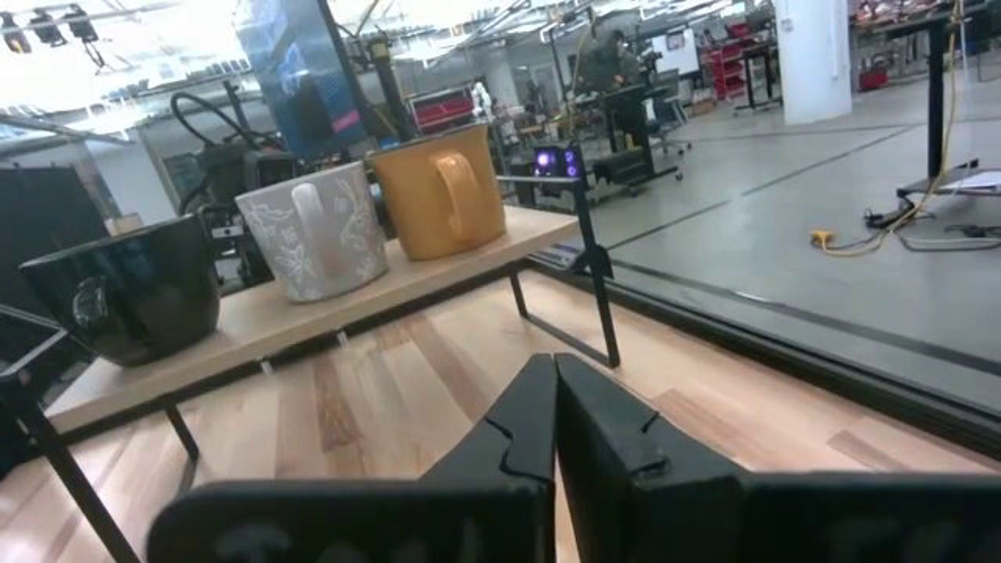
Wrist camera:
Input: Compared to 5.2 cm, is the glossy yellow-orange mug at (435,174) wider?
[A] Yes [B] No
Output: [A]
